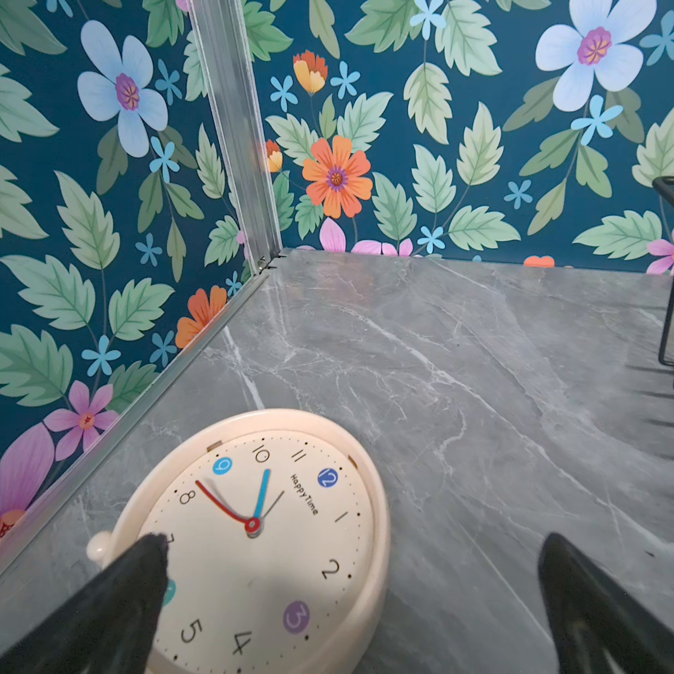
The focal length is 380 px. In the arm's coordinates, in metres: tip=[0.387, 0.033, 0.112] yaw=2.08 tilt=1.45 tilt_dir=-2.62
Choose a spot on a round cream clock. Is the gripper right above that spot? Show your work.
Round cream clock: pixel (265, 501)
Going straight down, the gripper lands: below the image
Offset right in the image ≈ -0.046 m
Offset up in the image ≈ 0.062 m
Image right, in the arm's axes = (cos(yaw), sin(yaw)) = (cos(2.08), sin(2.08)) = (-0.487, 0.873)
Image up, in the arm's axes = (-sin(yaw), cos(yaw)) = (-0.873, -0.487)
Move = offset right × image right + offset up × image up = -0.046 × (-0.487, 0.873) + 0.062 × (-0.873, -0.487) = (-0.032, -0.070) m
Target = tip + move = (0.387, 0.033) + (-0.032, -0.070) = (0.355, -0.037) m
Distance to move = √((-0.032)² + (-0.070)²) = 0.077 m
Lined up (within 0.02 m)? 0.077 ≥ 0.02, so no
